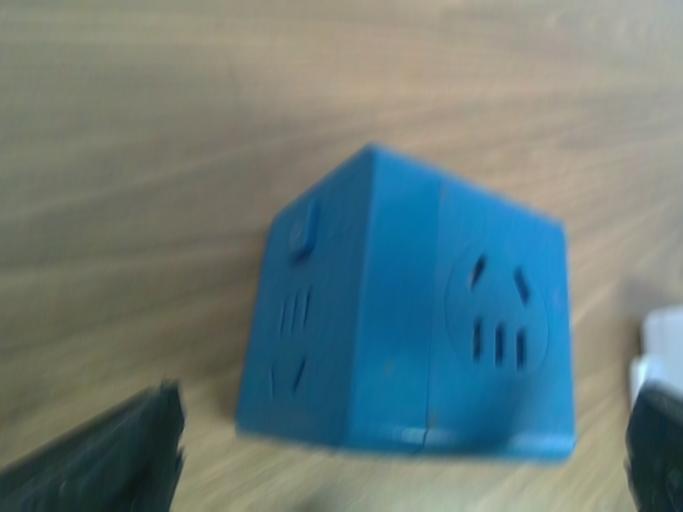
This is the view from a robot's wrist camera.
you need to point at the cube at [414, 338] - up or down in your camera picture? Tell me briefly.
Needs to go up.

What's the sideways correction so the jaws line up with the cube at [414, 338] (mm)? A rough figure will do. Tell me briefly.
Roughly 2 millimetres to the right for the cube at [414, 338].

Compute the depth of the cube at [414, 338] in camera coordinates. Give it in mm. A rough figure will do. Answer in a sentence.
It's roughly 83 millimetres from the lens.

